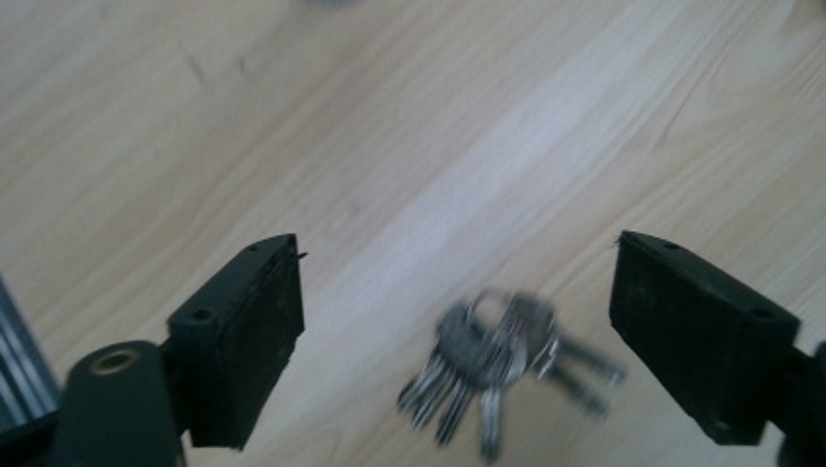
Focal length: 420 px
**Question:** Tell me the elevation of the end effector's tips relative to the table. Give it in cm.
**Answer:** 7.2 centimetres.

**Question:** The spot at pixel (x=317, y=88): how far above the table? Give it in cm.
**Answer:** 0.0 centimetres.

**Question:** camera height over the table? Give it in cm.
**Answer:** 18.5 centimetres.

